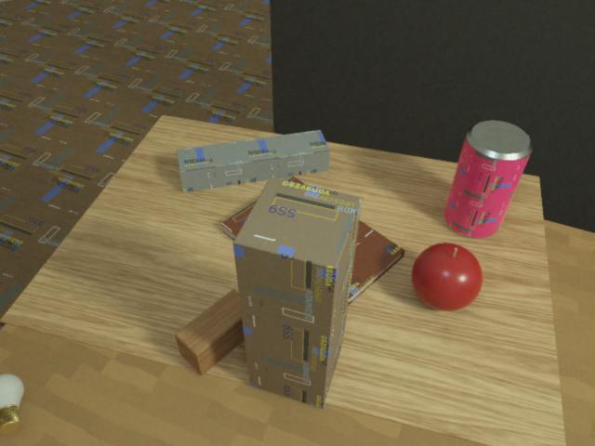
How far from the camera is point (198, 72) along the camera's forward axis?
2.038m

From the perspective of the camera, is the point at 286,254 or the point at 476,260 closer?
the point at 286,254

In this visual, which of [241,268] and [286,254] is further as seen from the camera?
[241,268]

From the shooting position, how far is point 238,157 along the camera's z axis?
64.3 cm

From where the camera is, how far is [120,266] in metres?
0.565

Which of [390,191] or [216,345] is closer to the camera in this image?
[216,345]

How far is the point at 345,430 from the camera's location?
0.442 metres

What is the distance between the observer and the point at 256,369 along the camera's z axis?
0.441 m

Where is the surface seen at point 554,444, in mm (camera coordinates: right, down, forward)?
(215, 186, 433)

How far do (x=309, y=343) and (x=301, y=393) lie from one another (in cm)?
8.3

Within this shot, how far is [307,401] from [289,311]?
5.12 inches

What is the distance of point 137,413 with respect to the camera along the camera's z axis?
0.451m

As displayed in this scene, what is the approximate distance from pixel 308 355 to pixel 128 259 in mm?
268

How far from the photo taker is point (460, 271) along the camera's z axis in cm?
48.6

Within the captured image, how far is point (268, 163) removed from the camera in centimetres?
64.6

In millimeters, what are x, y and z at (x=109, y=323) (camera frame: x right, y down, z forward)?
(-187, 100, 513)

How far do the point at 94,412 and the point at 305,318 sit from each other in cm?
22.6
